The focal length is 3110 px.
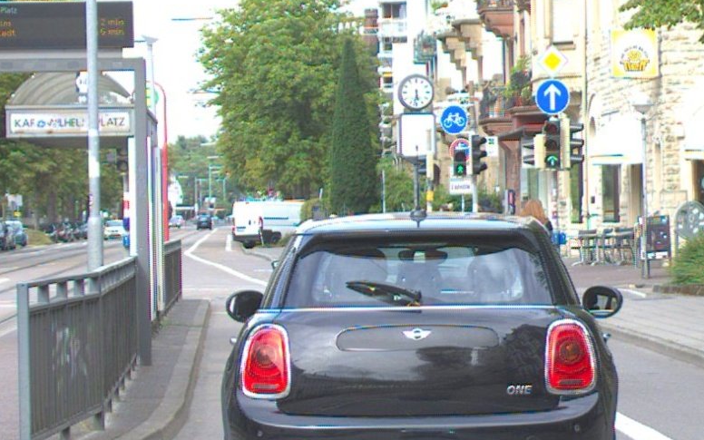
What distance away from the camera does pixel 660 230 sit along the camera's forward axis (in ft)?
221

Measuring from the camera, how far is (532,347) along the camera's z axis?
1258cm

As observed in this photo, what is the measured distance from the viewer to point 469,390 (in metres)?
12.4

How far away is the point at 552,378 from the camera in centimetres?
1245

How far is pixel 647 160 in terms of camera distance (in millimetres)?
71622

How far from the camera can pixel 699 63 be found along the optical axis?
65852 mm

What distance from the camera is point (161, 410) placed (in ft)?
69.7

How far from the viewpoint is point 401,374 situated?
12.6m

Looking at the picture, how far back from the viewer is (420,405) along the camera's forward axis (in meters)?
12.5

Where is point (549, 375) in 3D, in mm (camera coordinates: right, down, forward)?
(794, 622, 12484)
